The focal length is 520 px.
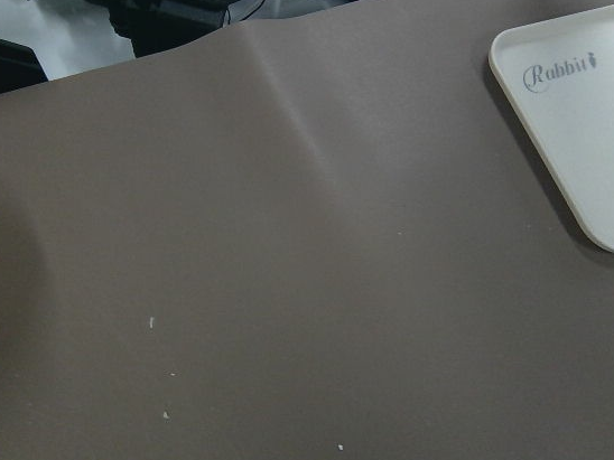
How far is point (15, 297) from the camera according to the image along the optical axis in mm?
339

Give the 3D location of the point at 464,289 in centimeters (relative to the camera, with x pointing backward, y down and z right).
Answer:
(-39.0, 4.4, 11.8)

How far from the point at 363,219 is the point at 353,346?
96mm

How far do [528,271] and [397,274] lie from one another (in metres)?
0.106

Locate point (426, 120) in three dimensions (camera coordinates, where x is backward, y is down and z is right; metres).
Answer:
(-0.436, -0.092, 0.100)

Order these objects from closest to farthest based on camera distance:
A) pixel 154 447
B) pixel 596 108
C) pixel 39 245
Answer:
pixel 154 447 → pixel 39 245 → pixel 596 108

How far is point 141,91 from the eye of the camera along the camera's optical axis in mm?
403

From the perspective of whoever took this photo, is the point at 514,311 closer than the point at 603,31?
Yes

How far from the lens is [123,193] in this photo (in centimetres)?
37.4

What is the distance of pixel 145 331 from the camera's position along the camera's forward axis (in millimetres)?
345

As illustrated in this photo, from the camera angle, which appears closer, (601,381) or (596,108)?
(601,381)

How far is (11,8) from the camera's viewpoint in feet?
1.735

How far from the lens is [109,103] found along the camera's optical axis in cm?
39.6

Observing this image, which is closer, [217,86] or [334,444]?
[334,444]

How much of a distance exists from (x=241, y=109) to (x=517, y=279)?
0.825ft

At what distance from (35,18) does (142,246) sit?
325 millimetres

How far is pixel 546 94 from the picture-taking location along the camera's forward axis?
0.462 metres

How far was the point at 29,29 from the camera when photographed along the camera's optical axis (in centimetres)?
52.4

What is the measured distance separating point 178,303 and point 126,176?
0.103 metres

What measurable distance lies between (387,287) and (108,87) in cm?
26.0

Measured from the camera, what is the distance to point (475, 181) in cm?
42.3

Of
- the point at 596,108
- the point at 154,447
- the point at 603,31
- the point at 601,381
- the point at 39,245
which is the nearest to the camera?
the point at 154,447

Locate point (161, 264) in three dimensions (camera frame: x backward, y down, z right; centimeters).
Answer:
(-36.1, 2.4, -10.0)
